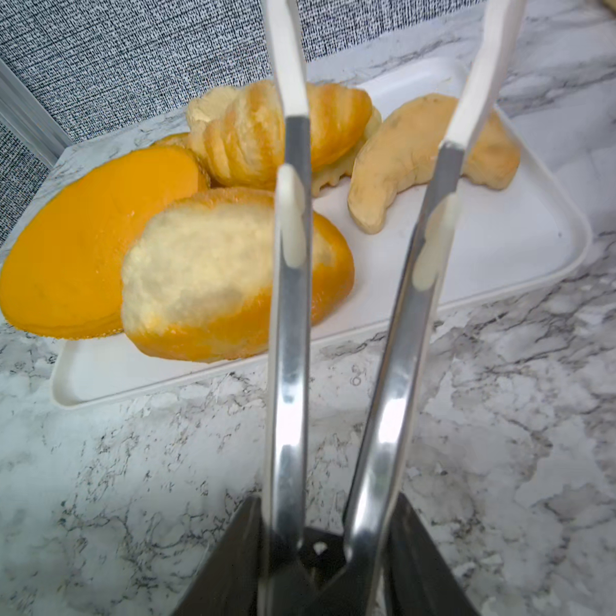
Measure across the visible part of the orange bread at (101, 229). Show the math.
True size ≈ 14.8 cm
Endpoints: (39, 334), (151, 146)
Size in pixels = √((151 - 39)² + (334 - 146)²) = 219 px
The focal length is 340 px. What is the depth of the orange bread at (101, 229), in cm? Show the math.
Depth = focal length × true size / size in pixels = 340 × 14.8 / 219 = 23.0 cm
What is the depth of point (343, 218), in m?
0.274
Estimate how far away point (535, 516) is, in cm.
15.0
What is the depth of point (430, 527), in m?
0.159
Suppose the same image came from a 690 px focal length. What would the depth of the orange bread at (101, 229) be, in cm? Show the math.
Depth = focal length × true size / size in pixels = 690 × 14.8 / 219 = 46.6 cm
